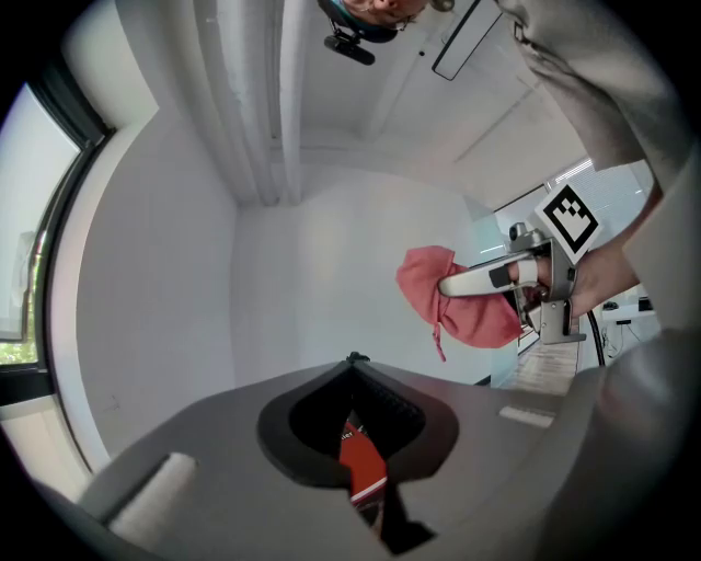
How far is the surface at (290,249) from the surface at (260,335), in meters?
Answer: ~0.69 meters
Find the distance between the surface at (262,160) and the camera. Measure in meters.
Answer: ~0.84 meters
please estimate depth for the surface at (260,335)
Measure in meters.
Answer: ~1.09 meters
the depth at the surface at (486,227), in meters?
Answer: ~1.70 meters
